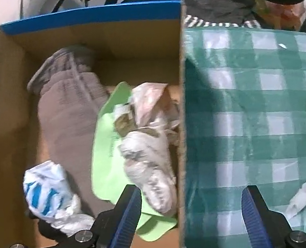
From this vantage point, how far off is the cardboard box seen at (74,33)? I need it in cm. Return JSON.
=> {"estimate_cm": 25.8}
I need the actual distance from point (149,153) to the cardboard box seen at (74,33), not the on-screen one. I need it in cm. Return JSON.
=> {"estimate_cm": 16.6}
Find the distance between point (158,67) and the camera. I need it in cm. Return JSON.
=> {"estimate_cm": 30.6}
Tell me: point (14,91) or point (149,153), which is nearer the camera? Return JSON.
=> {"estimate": "point (149,153)"}
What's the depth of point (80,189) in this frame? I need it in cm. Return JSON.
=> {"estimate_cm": 25.4}
